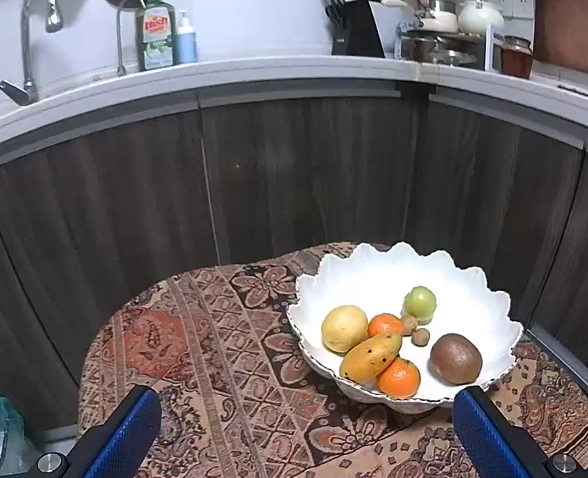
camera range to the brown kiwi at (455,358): 34.0 cm
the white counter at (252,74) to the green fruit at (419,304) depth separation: 9.4 cm
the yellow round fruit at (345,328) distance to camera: 38.8 cm
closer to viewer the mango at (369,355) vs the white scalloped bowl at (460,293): The mango
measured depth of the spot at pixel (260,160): 62.5 cm
